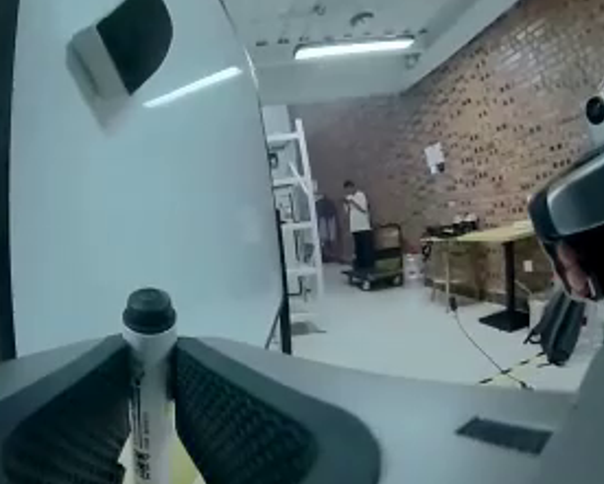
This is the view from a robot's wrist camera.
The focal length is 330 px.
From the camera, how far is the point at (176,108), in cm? 31.8 centimetres.
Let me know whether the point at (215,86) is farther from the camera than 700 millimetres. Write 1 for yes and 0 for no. 0
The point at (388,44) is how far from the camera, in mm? 2903 millimetres.
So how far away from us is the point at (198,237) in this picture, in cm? 36.4 centimetres.
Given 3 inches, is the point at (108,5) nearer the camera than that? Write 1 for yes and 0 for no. 0
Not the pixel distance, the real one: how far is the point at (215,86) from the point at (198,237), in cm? 31.3 centimetres.
